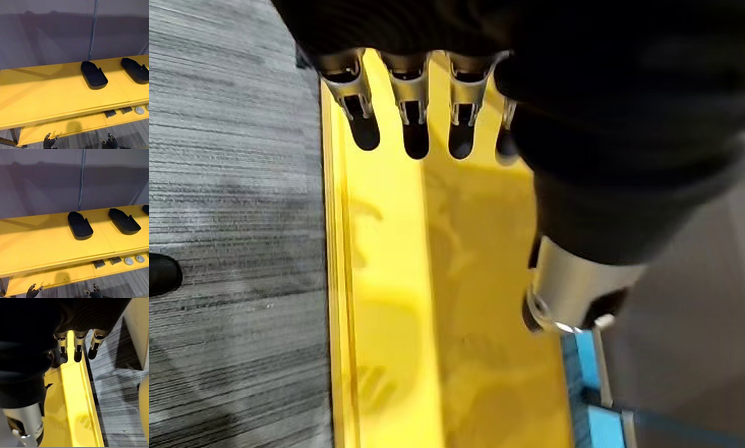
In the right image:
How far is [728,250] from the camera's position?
2.065 feet

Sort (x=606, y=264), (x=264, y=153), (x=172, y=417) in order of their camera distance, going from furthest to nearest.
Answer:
(x=264, y=153) → (x=172, y=417) → (x=606, y=264)

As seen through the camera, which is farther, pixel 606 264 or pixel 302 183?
pixel 302 183

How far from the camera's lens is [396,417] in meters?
0.450

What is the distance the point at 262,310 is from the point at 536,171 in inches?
23.00

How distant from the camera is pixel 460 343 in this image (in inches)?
20.58

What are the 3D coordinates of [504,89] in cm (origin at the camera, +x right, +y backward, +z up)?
(1.4, -7.2, 3.2)

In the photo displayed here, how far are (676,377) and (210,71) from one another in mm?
1191

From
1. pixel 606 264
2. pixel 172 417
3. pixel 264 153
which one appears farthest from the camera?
pixel 264 153

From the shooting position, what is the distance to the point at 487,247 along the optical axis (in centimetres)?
58.4

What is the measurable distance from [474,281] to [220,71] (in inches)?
23.49

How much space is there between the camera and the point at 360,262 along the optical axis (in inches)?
17.96

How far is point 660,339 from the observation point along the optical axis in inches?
29.86

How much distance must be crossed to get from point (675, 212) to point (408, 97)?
4.66 inches

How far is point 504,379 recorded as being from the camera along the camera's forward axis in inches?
22.17

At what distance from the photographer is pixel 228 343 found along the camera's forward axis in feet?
1.613

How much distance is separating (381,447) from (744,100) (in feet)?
1.746

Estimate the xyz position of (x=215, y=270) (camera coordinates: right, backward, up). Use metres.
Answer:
(-0.377, -0.504, -0.077)

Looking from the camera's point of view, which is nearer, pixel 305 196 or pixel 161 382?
pixel 161 382

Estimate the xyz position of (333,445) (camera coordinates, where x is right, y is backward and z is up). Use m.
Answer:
(-0.190, -0.512, -0.372)

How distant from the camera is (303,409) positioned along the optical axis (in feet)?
1.726

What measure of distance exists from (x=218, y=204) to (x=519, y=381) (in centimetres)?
63.2

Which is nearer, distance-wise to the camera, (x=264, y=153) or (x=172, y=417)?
(x=172, y=417)
